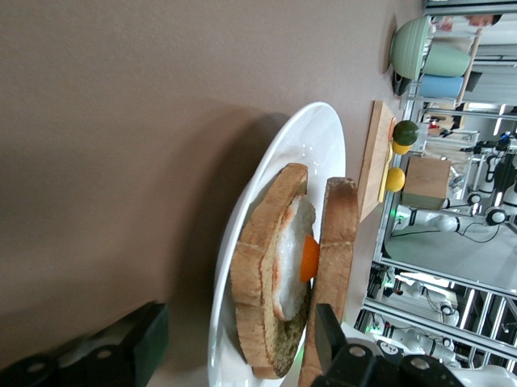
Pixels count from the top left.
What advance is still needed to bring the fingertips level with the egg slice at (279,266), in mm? 27mm from the fingertips.
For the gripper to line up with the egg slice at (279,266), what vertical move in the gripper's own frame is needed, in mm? Nudge it 18mm up.
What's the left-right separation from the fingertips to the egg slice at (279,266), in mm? Approximately 21mm right.
